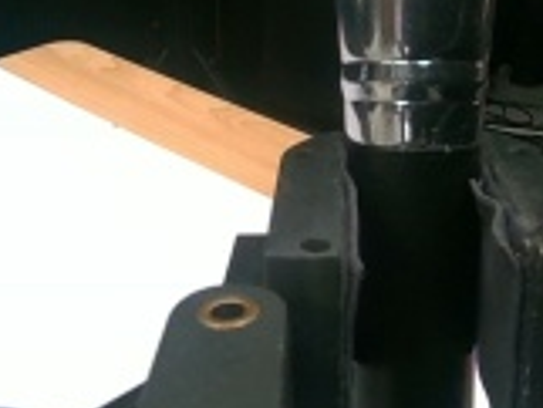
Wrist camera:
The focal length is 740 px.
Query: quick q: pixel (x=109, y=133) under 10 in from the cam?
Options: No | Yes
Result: No
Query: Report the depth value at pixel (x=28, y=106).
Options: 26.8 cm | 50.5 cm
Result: 50.5 cm
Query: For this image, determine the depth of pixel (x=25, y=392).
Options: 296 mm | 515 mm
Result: 296 mm
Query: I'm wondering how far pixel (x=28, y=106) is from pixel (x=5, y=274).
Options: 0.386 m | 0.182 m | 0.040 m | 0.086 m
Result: 0.182 m
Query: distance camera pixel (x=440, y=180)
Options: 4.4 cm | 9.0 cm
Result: 9.0 cm
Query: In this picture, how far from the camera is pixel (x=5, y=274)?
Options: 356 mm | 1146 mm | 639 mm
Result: 356 mm
